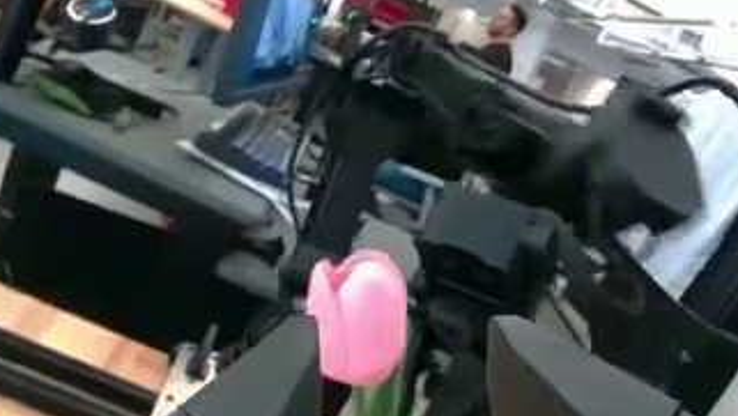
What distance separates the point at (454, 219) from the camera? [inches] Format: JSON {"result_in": 13.6}
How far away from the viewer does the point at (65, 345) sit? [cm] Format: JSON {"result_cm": 75.6}
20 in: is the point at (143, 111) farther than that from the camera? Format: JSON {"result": true}
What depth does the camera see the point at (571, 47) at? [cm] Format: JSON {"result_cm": 527.8}
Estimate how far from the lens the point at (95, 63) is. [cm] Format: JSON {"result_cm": 120.2}
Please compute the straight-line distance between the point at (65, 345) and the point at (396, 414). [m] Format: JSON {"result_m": 0.521}
